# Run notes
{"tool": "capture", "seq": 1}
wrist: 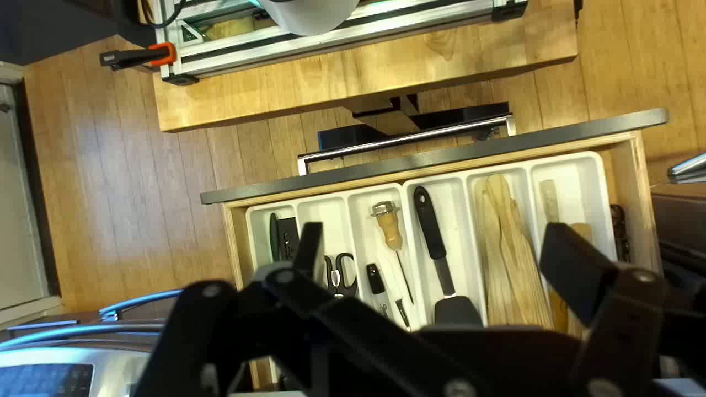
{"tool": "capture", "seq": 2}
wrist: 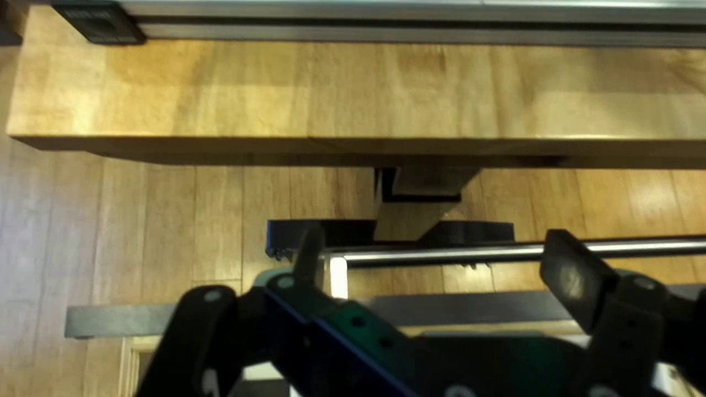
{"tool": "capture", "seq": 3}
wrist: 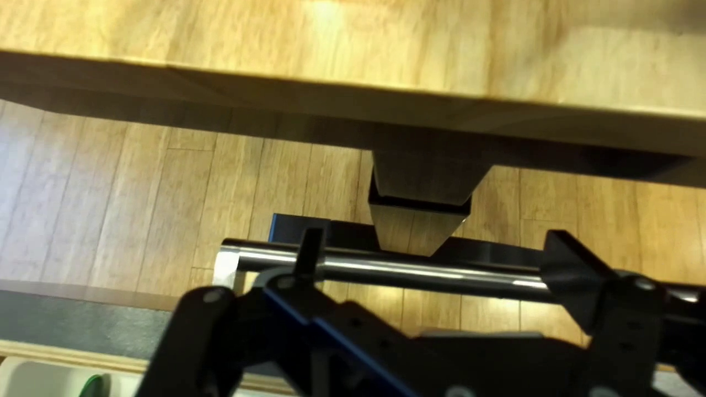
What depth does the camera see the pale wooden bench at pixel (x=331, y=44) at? 15.1 centimeters
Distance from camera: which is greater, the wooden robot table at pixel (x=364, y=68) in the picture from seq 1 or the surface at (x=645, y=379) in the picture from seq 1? The wooden robot table at pixel (x=364, y=68) in the picture from seq 1
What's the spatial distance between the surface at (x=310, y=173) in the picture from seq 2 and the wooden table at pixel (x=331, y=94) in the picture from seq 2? 94.2 centimeters
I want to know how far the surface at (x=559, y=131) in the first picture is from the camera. 53.5 centimeters
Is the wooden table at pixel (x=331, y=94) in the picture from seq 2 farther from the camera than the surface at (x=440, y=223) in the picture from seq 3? No
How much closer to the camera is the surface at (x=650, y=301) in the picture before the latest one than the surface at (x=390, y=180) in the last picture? 21.9 centimeters
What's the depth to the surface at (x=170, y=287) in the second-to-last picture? 114.4 centimeters
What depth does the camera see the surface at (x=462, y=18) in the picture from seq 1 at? 50.4 centimeters
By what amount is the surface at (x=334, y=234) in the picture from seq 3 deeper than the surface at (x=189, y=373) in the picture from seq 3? 83.2 centimeters
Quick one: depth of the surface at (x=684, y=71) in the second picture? 26.1 centimeters
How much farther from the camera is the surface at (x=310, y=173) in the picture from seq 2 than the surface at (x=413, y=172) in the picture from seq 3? 90.1 centimeters
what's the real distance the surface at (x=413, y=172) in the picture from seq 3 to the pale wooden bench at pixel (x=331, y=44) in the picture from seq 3 15.9 centimeters
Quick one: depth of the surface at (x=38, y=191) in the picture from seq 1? 200.1 centimeters
